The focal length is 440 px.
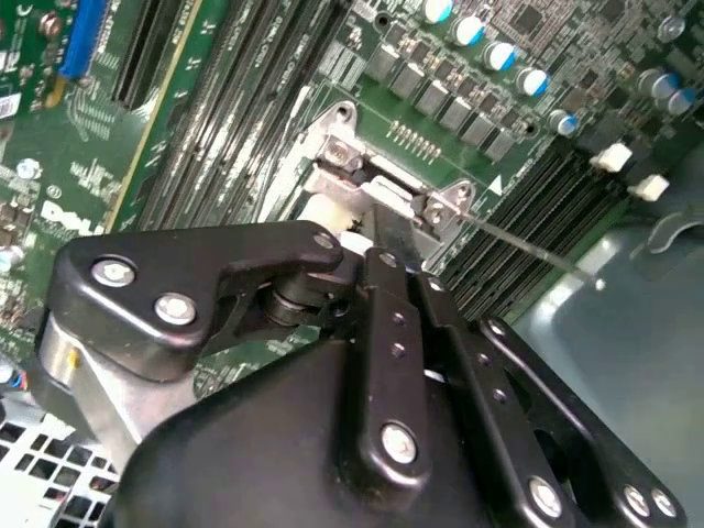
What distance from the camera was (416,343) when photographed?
0.286ft

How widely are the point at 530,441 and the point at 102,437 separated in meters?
0.071

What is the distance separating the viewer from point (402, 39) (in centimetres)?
14.5

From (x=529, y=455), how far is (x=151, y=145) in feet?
0.437

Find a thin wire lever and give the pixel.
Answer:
[517,244]

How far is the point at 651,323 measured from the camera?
150 mm

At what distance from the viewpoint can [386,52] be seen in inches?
5.64

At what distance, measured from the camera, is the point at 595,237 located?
182 mm

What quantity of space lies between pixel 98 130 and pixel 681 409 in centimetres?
21.7

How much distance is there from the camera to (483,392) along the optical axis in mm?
82

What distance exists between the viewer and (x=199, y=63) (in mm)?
139

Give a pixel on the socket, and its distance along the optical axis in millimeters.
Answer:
(378, 177), 164 millimeters

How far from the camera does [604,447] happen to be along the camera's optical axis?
9.1 centimetres

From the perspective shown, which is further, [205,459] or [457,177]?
[457,177]

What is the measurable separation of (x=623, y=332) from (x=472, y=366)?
0.338ft

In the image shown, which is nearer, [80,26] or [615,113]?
[80,26]

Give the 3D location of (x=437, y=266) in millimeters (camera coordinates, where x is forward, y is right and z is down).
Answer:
(190, 38, 2)

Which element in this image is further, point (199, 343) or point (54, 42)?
point (54, 42)

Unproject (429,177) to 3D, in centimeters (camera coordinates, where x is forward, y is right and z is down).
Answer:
(17.0, 3.1, -3.3)
